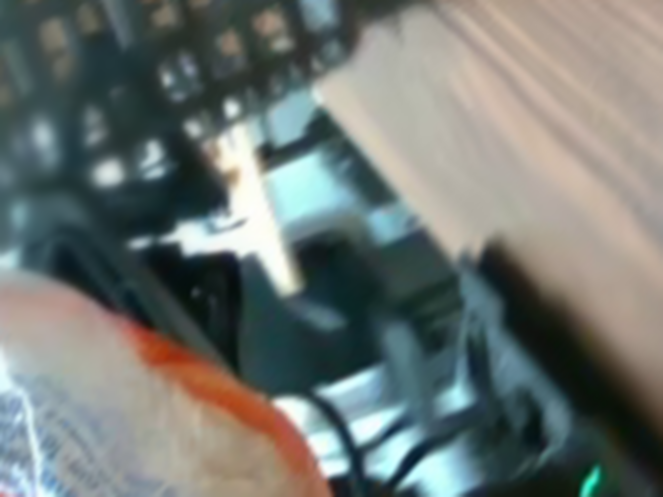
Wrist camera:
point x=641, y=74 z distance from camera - 13.5 inches
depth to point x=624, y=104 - 14.2 inches
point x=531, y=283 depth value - 20.8 inches
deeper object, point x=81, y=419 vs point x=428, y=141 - Point x=428, y=141
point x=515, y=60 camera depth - 16.9 inches
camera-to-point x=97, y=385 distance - 3.6 inches
